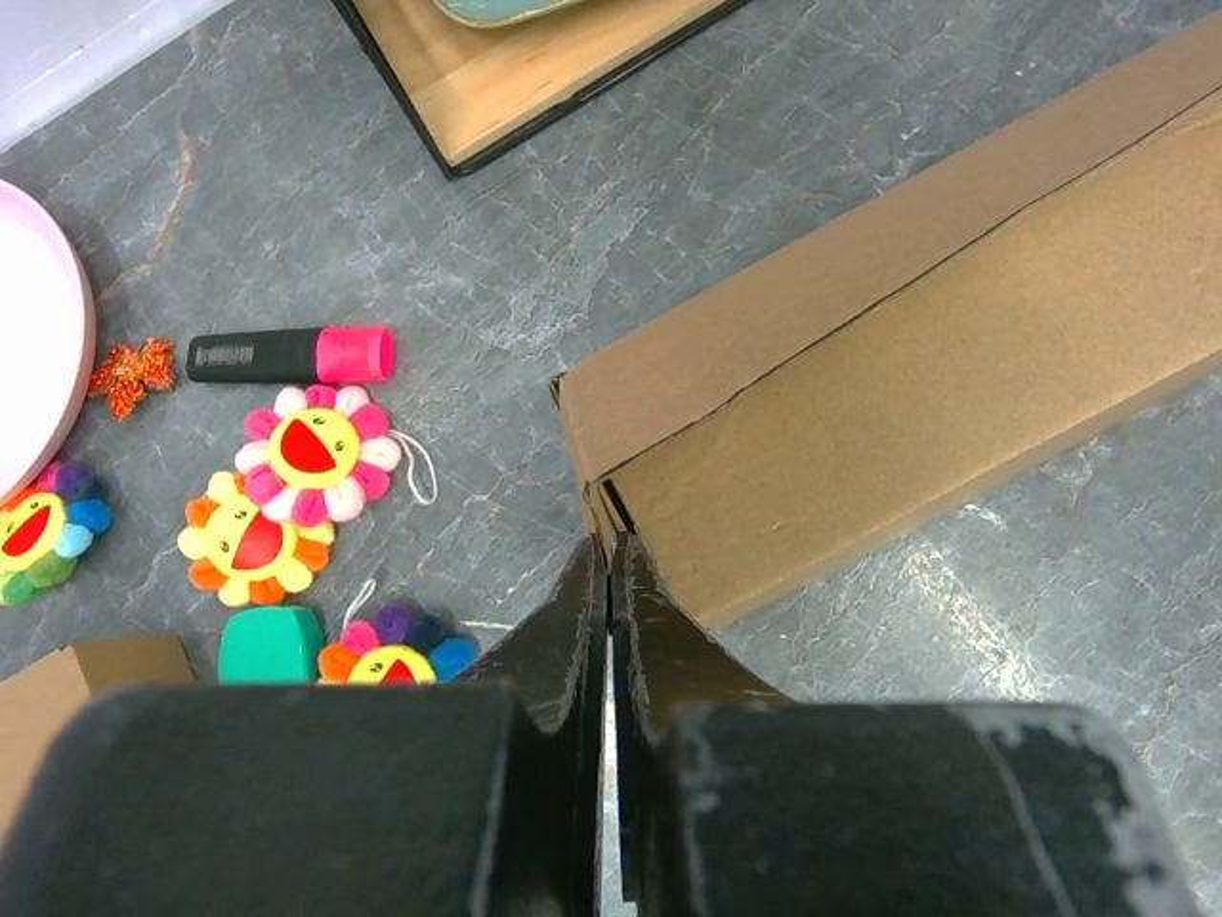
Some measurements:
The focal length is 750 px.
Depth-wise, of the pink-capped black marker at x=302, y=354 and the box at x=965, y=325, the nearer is the box.
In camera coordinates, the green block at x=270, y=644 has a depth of thirty-three centimetres.
